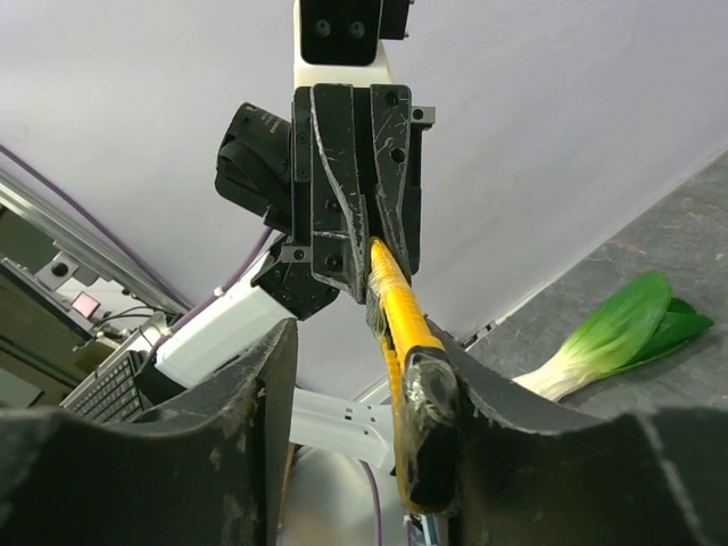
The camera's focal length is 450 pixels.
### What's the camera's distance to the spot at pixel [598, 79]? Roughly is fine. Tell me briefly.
It's 65 centimeters away.

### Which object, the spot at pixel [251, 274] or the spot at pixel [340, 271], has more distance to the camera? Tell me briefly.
The spot at pixel [251, 274].

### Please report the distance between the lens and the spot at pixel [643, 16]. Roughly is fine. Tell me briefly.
It's roughly 61 centimeters from the lens.

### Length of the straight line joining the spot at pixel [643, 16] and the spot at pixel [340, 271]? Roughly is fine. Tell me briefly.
That's roughly 67 centimeters.

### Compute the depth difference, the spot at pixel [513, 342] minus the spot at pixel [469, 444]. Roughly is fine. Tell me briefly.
63 centimeters behind.

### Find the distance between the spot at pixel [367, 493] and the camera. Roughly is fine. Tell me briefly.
Somewhere near 71 centimeters.

